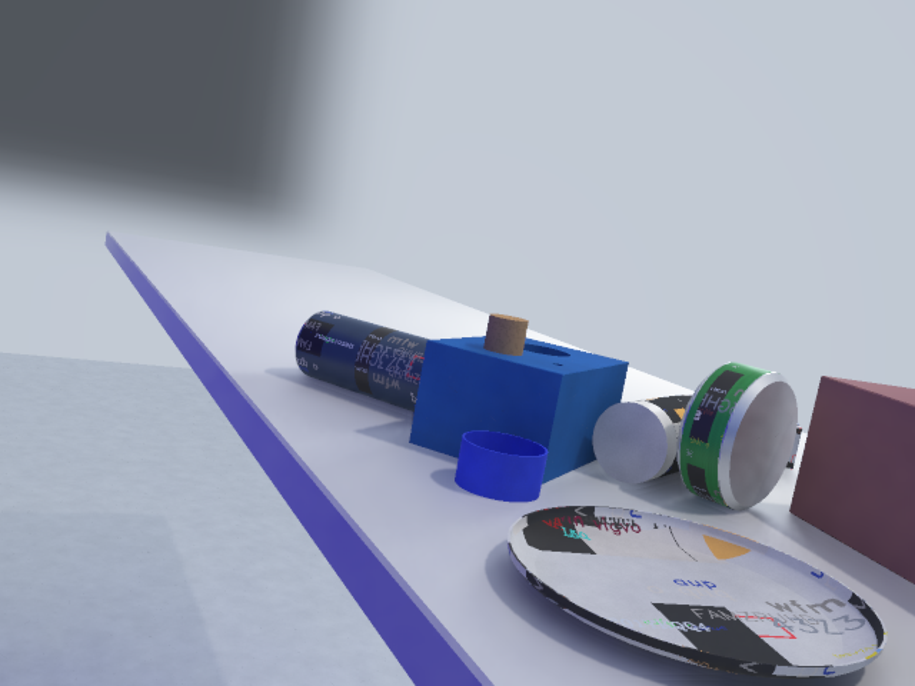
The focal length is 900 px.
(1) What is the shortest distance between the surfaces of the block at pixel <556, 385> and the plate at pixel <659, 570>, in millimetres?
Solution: 72 mm.
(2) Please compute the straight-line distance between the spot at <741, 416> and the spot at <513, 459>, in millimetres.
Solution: 135 mm.
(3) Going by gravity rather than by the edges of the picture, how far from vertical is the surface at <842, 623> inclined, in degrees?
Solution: 70 degrees.
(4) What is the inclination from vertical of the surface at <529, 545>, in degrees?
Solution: 66 degrees.
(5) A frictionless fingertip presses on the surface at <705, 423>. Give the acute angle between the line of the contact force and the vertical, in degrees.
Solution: 78 degrees.
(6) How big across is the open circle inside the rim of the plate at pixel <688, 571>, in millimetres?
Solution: 151 mm.
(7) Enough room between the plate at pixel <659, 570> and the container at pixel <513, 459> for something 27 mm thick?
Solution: Yes.
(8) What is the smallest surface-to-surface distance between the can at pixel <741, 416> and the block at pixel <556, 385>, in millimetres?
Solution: 59 mm.
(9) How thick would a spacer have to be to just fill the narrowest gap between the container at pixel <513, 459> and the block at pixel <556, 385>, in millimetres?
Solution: 6 mm.
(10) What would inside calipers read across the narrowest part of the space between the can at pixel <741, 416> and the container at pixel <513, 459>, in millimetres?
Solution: 84 mm.
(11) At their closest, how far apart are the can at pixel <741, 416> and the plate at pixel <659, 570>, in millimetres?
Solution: 67 mm.
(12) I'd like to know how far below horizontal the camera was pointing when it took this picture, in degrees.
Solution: 8 degrees.
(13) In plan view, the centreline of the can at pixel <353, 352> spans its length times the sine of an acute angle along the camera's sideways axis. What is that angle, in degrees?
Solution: 56 degrees.
